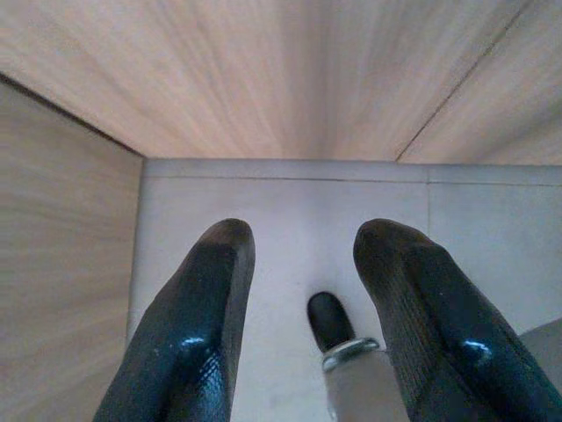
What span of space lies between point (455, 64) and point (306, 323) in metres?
0.51

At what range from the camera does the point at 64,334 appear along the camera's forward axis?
0.52 metres

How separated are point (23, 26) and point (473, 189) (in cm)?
71.2

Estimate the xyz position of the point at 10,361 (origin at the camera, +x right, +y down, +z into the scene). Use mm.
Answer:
(-330, 184, 427)

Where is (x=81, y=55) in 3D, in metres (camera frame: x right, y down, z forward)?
(-0.195, -0.146, 0.338)

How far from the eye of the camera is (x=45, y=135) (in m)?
0.46

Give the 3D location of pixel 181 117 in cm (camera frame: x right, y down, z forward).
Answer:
(-14.3, -12.6, 49.0)

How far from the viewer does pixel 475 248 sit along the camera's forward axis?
67.9 centimetres

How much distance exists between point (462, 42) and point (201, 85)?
10.13 inches

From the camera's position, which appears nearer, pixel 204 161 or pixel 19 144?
pixel 19 144

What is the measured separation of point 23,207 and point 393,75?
17.85 inches

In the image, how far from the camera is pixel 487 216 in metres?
0.68

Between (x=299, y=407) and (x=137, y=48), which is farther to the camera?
(x=299, y=407)

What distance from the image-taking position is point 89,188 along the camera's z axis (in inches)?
21.88

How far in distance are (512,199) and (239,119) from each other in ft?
1.79

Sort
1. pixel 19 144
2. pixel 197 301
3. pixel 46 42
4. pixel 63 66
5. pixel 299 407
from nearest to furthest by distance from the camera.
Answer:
1. pixel 197 301
2. pixel 46 42
3. pixel 63 66
4. pixel 19 144
5. pixel 299 407

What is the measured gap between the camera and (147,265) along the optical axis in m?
0.71

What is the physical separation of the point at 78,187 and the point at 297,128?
0.34m

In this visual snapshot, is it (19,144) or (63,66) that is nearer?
(63,66)

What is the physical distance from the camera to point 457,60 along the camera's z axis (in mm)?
320

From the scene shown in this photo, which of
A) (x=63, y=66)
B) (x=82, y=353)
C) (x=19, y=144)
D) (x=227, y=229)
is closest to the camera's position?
(x=227, y=229)

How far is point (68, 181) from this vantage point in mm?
507

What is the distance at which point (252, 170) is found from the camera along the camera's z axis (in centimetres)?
71.7
